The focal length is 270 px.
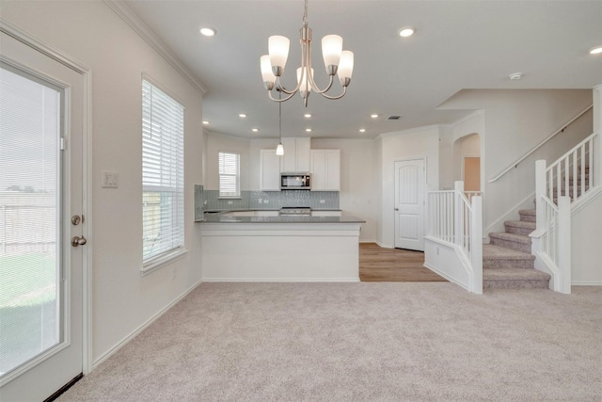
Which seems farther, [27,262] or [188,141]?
[188,141]

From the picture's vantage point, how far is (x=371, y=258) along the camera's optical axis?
5270 millimetres

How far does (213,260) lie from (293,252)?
1.13 m

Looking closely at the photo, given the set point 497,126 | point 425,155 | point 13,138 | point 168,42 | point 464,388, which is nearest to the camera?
point 13,138

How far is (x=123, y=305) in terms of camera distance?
84.9 inches

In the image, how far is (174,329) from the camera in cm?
241

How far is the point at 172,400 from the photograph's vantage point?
1549 mm

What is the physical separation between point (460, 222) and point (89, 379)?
4059 millimetres

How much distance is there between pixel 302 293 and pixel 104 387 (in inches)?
80.8

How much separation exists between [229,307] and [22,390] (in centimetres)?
163

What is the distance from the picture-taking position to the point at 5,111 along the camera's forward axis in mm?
1345

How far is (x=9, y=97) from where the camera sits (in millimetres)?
1364

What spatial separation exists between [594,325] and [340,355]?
2.40 m

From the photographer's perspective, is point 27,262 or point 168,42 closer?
point 27,262

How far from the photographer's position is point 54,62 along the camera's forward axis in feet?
5.19

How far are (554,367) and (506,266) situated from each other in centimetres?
216

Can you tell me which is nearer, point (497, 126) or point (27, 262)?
point (27, 262)

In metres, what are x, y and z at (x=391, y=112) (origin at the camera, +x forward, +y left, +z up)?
(4.76, -1.59, 1.55)

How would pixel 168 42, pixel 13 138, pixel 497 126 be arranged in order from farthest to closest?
pixel 497 126
pixel 168 42
pixel 13 138

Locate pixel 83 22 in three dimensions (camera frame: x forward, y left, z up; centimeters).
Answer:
(178, 143, 117)

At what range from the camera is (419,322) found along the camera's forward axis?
2.52 metres

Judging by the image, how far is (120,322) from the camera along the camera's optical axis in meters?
2.12

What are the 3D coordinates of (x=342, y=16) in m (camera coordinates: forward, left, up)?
(2.21, -0.34, 1.50)
